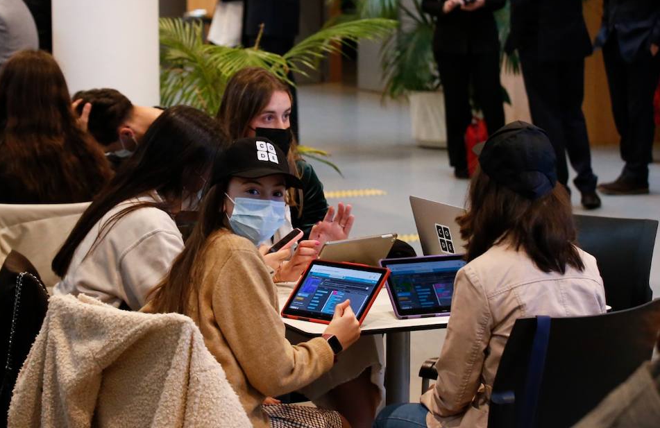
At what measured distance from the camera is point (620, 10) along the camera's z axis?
829cm

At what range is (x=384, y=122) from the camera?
508 inches

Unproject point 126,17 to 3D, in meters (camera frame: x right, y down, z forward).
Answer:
(-1.02, -0.98, 6.10)

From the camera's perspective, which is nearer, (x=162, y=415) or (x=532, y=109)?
(x=162, y=415)

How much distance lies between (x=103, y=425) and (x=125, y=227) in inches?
34.9

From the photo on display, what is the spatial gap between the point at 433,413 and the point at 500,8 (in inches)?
247

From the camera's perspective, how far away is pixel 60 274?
3399 mm

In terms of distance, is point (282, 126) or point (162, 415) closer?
point (162, 415)

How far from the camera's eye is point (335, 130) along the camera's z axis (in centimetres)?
1219

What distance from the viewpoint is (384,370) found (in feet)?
12.9

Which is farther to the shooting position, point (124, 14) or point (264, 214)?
point (124, 14)

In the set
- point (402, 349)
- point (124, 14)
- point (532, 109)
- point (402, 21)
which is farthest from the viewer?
point (402, 21)

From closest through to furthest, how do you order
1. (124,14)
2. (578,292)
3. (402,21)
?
(578,292), (124,14), (402,21)

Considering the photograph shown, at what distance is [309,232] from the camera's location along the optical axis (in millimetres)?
4311

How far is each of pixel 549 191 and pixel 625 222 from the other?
836mm

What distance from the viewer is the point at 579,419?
2.80 m

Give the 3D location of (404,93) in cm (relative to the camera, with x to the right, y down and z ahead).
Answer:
(66, -106, 1084)

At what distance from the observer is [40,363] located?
2.54m

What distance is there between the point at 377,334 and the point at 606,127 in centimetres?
796

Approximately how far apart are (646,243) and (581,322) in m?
1.05

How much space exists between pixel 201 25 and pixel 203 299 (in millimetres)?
4674

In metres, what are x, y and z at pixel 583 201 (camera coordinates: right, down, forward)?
(1.58, -0.08, 7.68)

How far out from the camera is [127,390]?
2.43m
